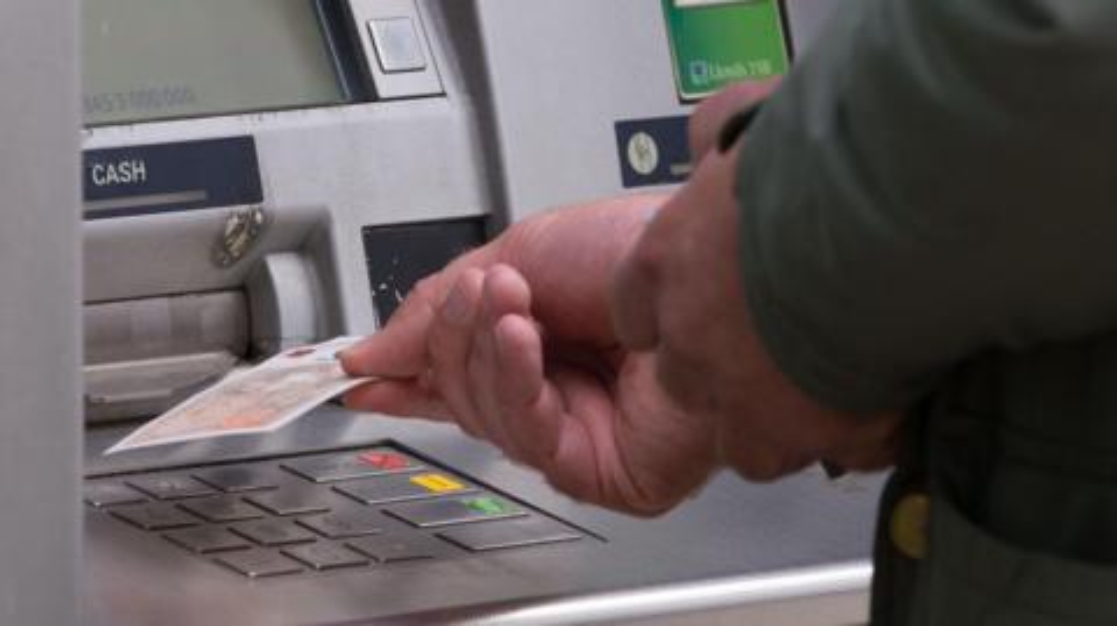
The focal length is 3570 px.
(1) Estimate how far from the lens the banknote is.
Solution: ~114 cm
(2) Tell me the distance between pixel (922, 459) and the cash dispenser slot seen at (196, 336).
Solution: ~49 cm
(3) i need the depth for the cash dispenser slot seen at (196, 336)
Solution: ~130 cm
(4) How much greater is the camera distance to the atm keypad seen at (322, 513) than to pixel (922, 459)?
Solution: ~26 cm
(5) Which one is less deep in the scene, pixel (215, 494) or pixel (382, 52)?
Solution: Pixel (215, 494)
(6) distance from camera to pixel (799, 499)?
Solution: ~115 cm
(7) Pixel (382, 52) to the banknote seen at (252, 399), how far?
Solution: ~24 cm
